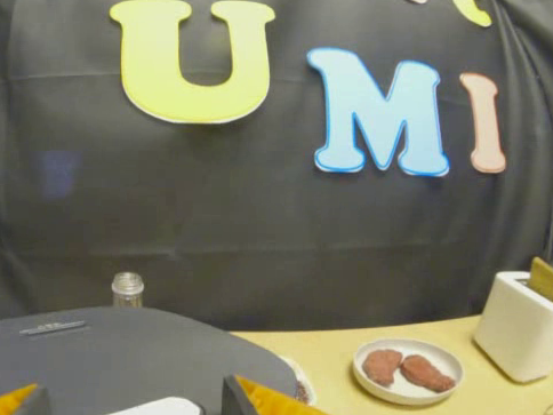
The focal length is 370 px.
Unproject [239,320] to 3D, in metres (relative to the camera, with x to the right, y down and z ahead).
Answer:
(-0.070, 0.283, 0.776)

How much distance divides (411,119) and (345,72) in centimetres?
21.6

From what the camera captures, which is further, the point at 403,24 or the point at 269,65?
the point at 403,24

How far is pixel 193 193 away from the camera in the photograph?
711mm

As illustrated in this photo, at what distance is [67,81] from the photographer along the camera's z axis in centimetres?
60.2

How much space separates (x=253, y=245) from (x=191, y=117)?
12.67 inches

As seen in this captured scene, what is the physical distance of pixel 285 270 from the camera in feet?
2.600

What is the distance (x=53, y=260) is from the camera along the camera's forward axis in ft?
2.074

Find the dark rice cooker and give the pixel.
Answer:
(81, 364)

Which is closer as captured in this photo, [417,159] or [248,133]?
[248,133]

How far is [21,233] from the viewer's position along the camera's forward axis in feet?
1.972

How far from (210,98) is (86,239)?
411 mm

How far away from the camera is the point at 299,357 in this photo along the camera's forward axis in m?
0.642

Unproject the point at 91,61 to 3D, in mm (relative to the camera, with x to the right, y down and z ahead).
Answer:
(-346, -346, 614)

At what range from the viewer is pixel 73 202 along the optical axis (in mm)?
632

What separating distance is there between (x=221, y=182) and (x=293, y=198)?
6.30 inches

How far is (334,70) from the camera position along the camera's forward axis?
791 mm
